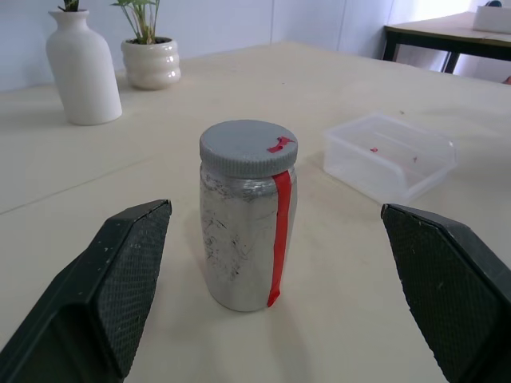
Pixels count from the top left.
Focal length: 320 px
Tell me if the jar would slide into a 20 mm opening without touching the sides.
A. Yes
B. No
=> B.
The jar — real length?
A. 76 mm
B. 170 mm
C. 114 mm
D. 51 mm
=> C.
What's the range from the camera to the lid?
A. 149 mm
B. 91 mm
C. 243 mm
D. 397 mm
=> A.
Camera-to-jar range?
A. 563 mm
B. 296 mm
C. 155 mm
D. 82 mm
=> C.
